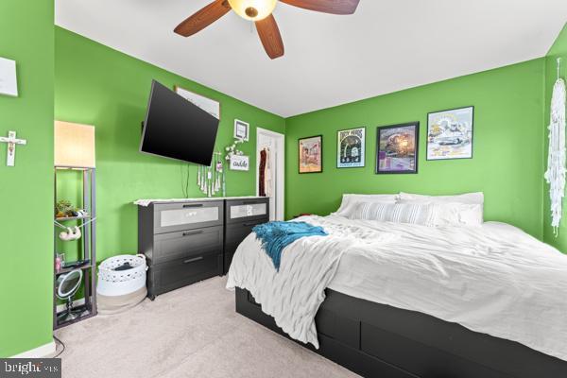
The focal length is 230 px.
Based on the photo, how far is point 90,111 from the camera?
220 centimetres

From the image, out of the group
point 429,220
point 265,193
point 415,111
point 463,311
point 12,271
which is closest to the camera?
point 463,311

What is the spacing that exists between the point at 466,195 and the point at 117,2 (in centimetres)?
381

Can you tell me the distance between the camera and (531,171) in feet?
8.23

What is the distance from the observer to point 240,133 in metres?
3.62

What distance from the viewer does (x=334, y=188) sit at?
3900 mm

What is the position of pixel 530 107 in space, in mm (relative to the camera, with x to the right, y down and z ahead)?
(2661, -880, 2521)

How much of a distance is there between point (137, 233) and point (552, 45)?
453cm

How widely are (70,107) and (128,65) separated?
724 mm

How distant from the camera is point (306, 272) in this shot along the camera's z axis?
1480mm

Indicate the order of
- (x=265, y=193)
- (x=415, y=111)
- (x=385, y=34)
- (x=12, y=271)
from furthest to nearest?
1. (x=265, y=193)
2. (x=415, y=111)
3. (x=385, y=34)
4. (x=12, y=271)

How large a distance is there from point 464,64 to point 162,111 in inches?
126

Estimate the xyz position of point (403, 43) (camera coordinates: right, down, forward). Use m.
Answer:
(1.14, -1.37, 2.21)

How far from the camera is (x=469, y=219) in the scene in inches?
94.6

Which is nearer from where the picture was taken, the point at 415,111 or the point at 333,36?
the point at 333,36

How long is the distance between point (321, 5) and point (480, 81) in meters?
2.48

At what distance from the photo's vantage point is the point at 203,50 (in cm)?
235

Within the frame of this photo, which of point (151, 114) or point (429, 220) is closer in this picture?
point (151, 114)

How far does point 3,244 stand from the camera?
1.34 metres

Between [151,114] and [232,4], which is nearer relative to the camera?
[232,4]

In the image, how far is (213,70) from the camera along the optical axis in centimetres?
273

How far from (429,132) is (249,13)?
2.68 m

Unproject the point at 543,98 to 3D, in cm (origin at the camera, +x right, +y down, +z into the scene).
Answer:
(274, -95, 246)
